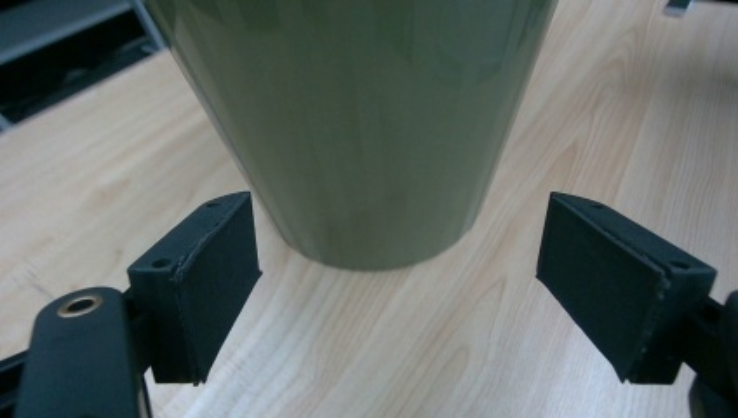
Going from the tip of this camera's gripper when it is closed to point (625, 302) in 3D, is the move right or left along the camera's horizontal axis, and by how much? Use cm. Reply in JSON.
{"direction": "right", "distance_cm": 4.0}

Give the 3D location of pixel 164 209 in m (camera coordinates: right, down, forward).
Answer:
(-0.153, 0.001, 0.283)

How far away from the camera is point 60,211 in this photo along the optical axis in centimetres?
29.0

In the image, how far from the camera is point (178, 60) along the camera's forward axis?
16.0 centimetres

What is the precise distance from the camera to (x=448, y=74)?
138 mm

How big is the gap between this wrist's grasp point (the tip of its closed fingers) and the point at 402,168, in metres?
0.061

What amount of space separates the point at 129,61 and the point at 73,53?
22.2 cm

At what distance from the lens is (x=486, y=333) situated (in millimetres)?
203

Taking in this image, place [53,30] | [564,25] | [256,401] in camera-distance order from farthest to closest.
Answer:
[53,30] → [564,25] → [256,401]

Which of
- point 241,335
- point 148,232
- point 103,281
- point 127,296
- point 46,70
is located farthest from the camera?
point 46,70

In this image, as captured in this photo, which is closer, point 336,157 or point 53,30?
point 336,157

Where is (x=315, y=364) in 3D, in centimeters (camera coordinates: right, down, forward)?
(-2.7, 8.3, 19.9)

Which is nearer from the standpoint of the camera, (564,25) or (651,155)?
(651,155)

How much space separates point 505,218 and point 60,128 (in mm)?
421

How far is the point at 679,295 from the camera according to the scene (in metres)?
0.065

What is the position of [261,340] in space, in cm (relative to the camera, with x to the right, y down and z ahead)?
(-5.9, 7.4, 21.0)

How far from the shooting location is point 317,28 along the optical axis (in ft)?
0.391

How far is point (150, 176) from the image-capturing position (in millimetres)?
309

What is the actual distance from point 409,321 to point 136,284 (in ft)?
0.540

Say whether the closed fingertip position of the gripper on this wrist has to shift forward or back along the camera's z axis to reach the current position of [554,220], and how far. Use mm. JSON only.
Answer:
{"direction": "back", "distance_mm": 18}

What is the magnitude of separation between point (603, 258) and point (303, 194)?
13.5 cm

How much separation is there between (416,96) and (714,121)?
31.1 cm

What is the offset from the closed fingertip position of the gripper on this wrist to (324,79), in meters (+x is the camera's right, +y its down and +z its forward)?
(-0.026, -0.052, 0.021)

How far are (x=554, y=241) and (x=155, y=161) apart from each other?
0.327 meters

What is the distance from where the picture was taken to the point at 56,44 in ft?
5.512

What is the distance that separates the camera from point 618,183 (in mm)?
266

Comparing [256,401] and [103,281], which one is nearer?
[256,401]
